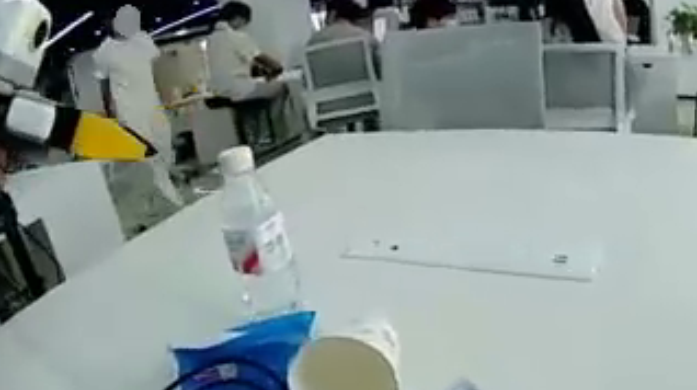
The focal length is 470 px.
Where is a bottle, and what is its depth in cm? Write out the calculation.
Pixel: (253, 226)
Edge pixels: (224, 239), (283, 222)
Span in pixels = √((283 − 224)² + (239 − 222)²) = 61 px
True span ≈ 6.0 cm
Depth = focal length × true span / span in pixels = 470 × 6.0 / 61 = 46.2 cm
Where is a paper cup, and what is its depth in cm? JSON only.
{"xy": [345, 386], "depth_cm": 30.9}
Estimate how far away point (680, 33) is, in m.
2.67
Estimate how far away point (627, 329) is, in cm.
37.3
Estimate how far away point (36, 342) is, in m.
0.50
